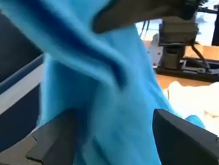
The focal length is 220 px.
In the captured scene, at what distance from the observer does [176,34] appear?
1.730 feet

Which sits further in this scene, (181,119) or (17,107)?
(17,107)

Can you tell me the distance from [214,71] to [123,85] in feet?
1.765

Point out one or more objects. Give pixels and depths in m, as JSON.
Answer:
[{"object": "hanging blue cloth", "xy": [101, 92], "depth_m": 0.103}]

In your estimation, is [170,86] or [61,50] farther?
[170,86]

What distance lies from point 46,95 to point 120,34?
46 millimetres

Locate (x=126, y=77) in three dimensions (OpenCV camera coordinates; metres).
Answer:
(0.008, -0.002, 0.105)

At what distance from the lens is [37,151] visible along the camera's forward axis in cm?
6.3

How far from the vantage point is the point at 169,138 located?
0.087 m

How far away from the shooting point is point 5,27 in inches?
19.89

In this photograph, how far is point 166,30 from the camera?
0.526 m

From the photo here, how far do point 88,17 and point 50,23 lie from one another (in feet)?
0.059

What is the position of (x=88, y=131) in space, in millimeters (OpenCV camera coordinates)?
(-11, 24, 108)

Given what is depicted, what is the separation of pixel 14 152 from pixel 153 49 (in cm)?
58.8

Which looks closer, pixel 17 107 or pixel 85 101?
pixel 85 101

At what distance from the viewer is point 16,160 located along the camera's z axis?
58 mm

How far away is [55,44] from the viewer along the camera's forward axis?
8.9 centimetres

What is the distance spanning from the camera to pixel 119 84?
0.105m
